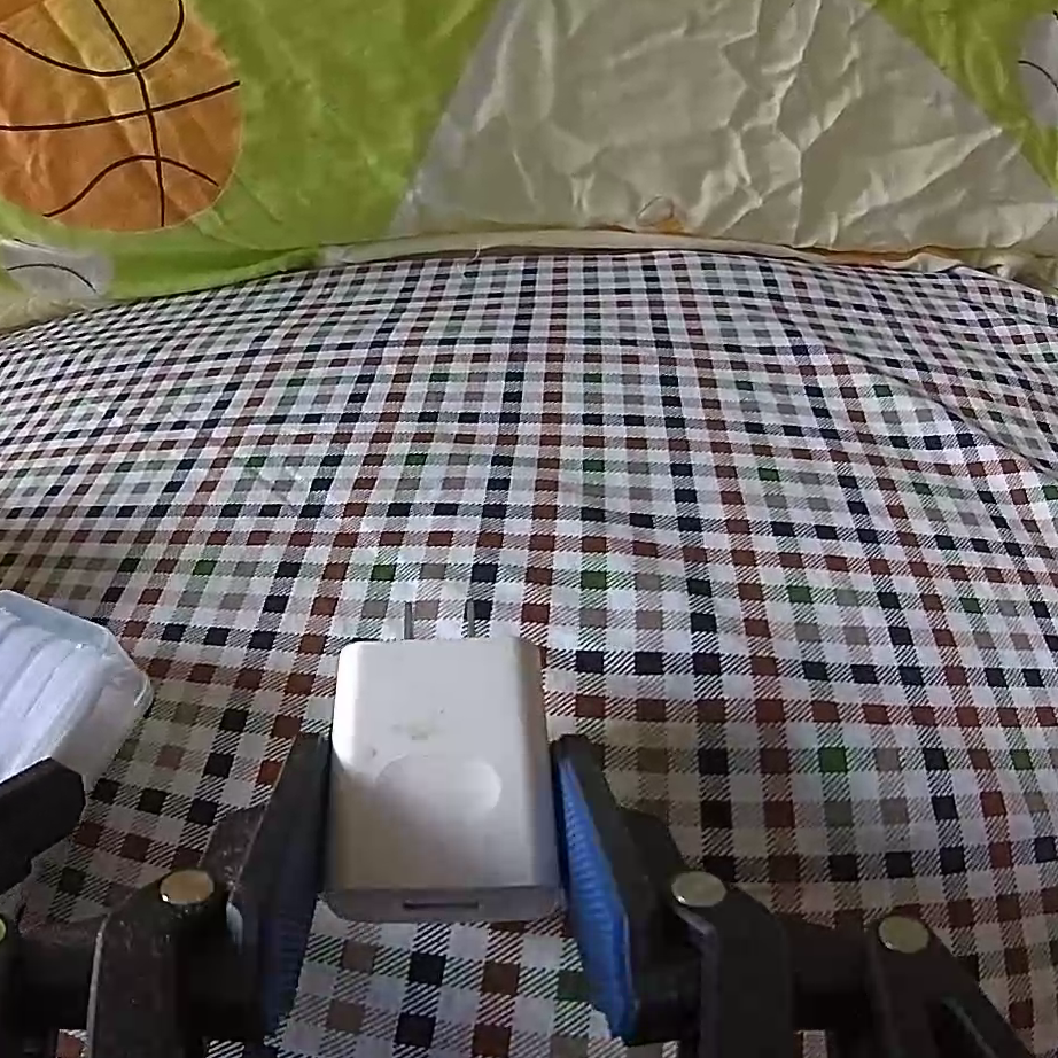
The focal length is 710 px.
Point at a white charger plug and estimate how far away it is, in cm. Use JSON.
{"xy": [443, 793], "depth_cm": 10.6}
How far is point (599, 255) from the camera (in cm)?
31.0
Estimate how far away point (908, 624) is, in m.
0.153
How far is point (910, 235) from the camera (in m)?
0.269
